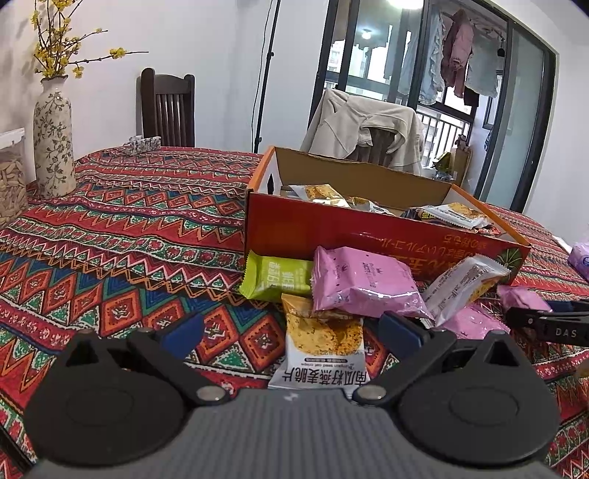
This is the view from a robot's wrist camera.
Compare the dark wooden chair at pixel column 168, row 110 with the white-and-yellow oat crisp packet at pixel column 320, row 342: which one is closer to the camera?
the white-and-yellow oat crisp packet
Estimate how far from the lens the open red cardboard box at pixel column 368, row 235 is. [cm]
22.8 cm
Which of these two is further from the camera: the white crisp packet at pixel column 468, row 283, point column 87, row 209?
point column 87, row 209
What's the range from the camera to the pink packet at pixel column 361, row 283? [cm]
17.7 cm
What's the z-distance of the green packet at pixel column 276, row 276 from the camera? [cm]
20.9 cm
